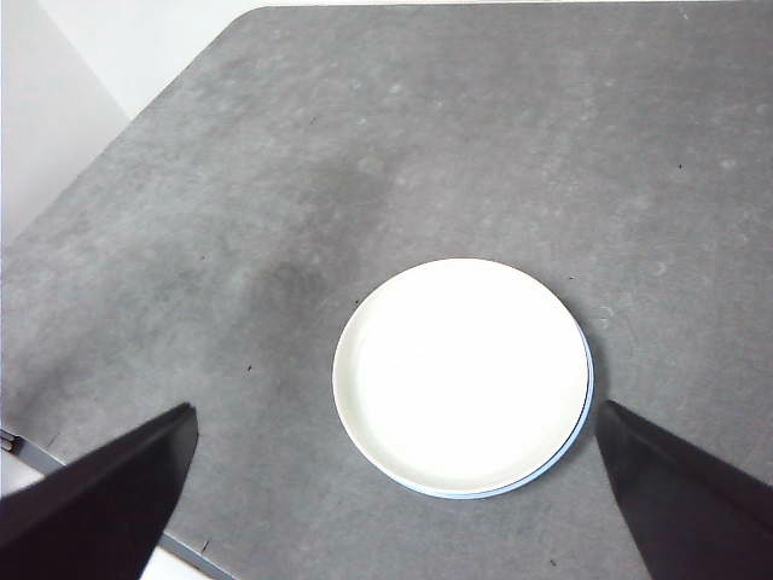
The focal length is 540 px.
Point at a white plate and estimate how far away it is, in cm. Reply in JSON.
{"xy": [461, 375], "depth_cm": 46.1}
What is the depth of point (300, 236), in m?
0.613
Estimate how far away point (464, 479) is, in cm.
40.9
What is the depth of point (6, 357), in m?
0.626
